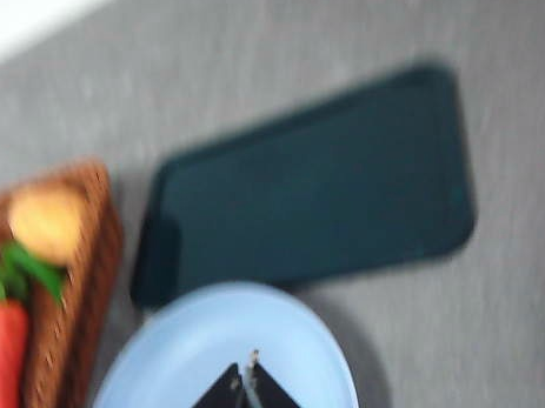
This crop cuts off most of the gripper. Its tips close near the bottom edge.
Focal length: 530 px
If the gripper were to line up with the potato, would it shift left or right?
left
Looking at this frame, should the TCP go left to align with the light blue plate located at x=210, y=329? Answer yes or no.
yes
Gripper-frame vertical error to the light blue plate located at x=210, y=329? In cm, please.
9.7 centimeters down
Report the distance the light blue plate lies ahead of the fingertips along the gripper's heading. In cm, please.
22.6 centimeters
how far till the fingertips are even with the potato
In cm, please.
31.4 centimeters
